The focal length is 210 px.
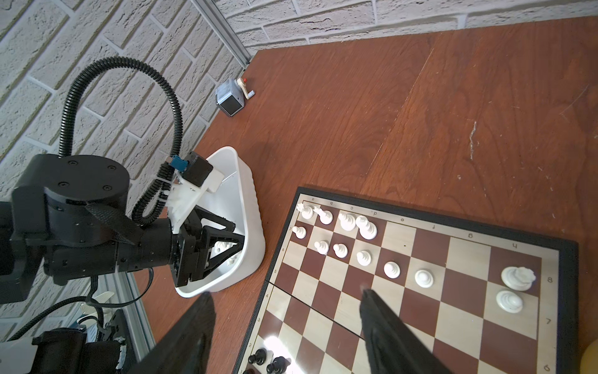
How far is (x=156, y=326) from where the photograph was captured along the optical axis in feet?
1.378

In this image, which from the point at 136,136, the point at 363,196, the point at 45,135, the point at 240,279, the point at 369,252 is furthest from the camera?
the point at 136,136

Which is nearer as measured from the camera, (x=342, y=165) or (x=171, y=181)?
(x=171, y=181)

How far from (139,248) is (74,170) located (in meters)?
0.099

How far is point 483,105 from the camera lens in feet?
0.900

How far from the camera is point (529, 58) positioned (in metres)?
0.269

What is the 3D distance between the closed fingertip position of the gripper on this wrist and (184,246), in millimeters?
189

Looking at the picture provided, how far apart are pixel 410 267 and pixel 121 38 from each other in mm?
748

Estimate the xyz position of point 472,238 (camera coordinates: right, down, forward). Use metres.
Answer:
(0.190, 0.053, 0.214)

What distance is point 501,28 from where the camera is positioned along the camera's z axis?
30.2cm

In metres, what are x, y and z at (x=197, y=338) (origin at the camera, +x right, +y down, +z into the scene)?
(-0.030, 0.050, 0.072)

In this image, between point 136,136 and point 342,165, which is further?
point 136,136

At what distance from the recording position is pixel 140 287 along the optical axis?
1.645 feet

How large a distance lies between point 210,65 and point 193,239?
62.5 centimetres

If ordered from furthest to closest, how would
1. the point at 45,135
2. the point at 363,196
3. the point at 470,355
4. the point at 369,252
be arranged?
the point at 45,135 > the point at 363,196 > the point at 369,252 > the point at 470,355

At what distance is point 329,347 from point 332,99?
0.382 metres

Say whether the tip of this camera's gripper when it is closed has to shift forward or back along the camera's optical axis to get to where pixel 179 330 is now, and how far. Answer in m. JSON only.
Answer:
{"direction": "back", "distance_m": 0.026}

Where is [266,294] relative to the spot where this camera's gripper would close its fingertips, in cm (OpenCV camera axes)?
(-2.9, 10.4, 21.3)

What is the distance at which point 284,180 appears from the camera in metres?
0.402

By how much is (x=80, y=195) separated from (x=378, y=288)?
0.968ft

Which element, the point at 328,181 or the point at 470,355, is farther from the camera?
the point at 328,181

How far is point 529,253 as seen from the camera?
18.9cm

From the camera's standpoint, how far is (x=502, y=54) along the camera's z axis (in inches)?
11.32

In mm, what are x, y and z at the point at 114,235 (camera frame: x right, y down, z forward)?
(-173, 50, 212)

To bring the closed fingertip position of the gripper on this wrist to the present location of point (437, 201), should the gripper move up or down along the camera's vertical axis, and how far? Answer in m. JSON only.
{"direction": "up", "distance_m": 0.028}

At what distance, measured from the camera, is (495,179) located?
236 mm

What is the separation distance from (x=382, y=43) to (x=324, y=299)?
44.4 centimetres
